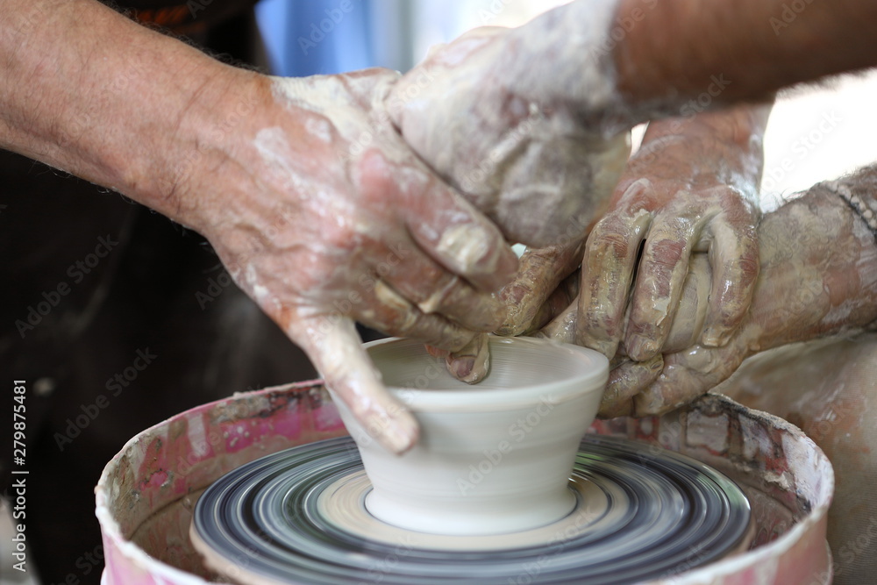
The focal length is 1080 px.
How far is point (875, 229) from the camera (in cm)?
54.4
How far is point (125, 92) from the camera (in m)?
0.445
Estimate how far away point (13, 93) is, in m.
0.474
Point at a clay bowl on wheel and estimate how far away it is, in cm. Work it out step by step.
Position in the image: (483, 437)
Endpoints: (367, 495), (604, 384)
Apparent span = √((604 − 367)² + (495 − 384)²) = 262 px
Actual span ≈ 10.5 cm
Depth = focal length × actual span / apparent span = 1080 × 10.5 / 262 = 43.3 cm
